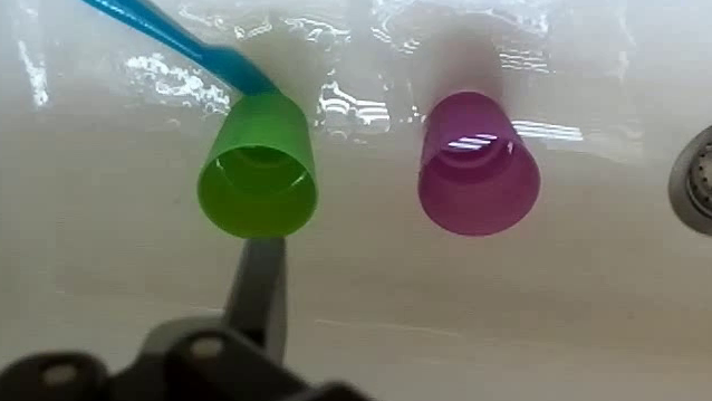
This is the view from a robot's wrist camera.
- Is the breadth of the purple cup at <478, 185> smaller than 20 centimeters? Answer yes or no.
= yes
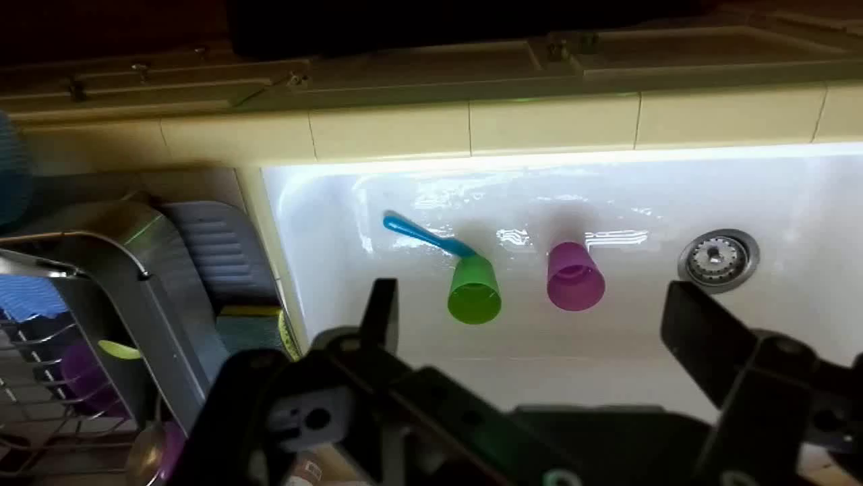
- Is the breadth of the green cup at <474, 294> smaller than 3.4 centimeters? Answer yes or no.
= no
